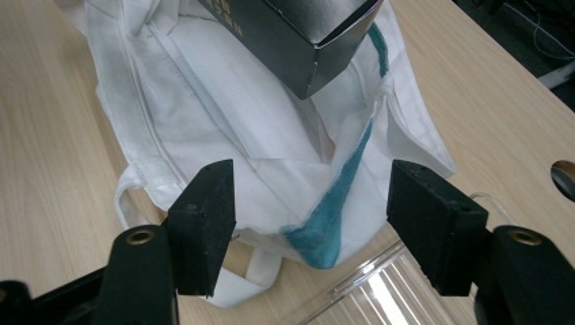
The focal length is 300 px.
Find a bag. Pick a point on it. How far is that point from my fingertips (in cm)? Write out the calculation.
Where the fingertips would meet: pixel (310, 179), depth ≈ 11.2 cm
Bag: pixel (224, 122), depth ≈ 26.5 cm
Forward = object depth − fingertip depth = 26.5 − 11.2 = 15.3 cm
Right of the fingertips ≈ -6.5 cm
Down from the fingertips ≈ -4.2 cm
Total distance = √(forward² + right² + down²) = √(15.3² + (-6.5)² + (-4.2)²) = 17.1 cm
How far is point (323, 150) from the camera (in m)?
0.274
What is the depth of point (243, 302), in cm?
21.5
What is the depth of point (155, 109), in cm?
25.6
